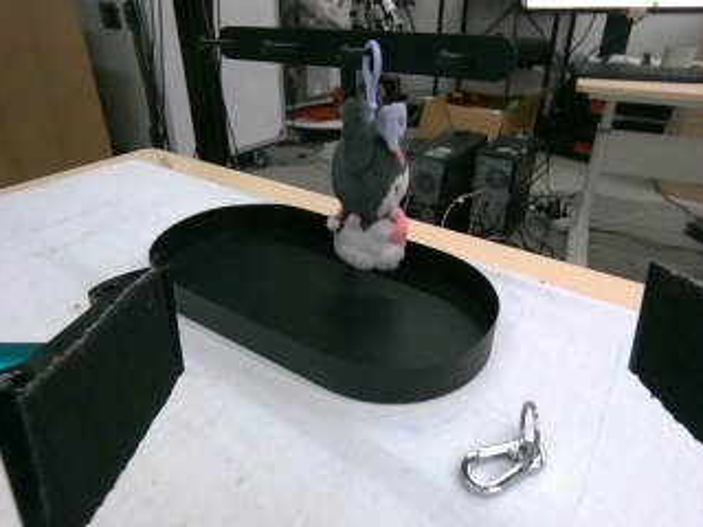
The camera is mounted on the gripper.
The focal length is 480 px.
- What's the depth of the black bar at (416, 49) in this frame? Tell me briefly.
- Looks like 29.7 cm.
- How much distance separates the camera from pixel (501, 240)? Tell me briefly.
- About 185.8 cm from the camera.
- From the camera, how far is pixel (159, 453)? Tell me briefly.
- Approximately 26.1 cm.
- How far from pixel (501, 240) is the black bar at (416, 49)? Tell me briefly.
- 165.4 cm or so.
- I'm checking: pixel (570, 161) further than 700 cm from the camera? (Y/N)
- N
